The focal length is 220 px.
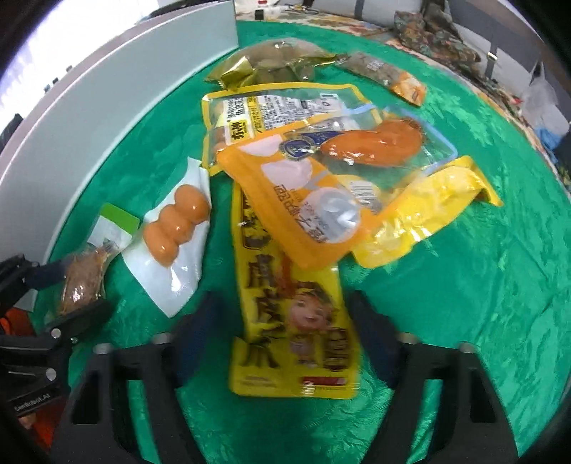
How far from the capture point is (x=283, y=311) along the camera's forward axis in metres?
0.11

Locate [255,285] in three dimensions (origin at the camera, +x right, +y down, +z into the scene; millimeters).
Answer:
(-15, 27, 117)

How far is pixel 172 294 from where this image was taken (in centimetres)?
12.1

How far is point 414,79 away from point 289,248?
0.32 m

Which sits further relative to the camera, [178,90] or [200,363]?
[178,90]

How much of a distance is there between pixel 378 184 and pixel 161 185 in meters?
0.16

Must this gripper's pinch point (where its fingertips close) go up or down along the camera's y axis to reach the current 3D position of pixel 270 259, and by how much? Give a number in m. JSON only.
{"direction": "up", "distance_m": 0.023}

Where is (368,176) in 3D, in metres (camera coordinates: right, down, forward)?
(0.052, -0.036, 0.124)

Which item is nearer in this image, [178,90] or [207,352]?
[207,352]

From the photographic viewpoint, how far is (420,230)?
0.395 ft

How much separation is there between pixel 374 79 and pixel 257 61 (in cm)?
15.5

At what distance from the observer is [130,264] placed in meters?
0.12

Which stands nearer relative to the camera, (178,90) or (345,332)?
(345,332)

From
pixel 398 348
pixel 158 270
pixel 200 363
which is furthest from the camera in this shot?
pixel 158 270

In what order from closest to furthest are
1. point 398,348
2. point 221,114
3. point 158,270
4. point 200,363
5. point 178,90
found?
point 398,348, point 200,363, point 158,270, point 221,114, point 178,90

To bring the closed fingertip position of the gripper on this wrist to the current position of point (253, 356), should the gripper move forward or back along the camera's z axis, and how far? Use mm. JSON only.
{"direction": "back", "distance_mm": 23}

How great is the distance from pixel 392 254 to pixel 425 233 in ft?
0.10

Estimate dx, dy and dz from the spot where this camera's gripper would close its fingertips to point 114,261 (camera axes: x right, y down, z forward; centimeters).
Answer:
(-12.9, -1.7, 0.1)

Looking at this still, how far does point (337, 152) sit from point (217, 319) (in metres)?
0.12

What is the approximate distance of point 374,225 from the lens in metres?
0.11

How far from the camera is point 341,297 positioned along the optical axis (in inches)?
4.56

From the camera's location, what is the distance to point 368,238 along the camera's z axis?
0.11 meters

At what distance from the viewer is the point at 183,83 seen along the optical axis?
0.733ft

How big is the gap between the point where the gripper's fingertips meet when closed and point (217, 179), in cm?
9.5

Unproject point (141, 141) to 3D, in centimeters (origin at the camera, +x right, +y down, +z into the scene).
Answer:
(-14.7, -9.8, 18.0)

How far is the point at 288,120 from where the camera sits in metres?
0.14

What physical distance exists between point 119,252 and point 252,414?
14.2cm
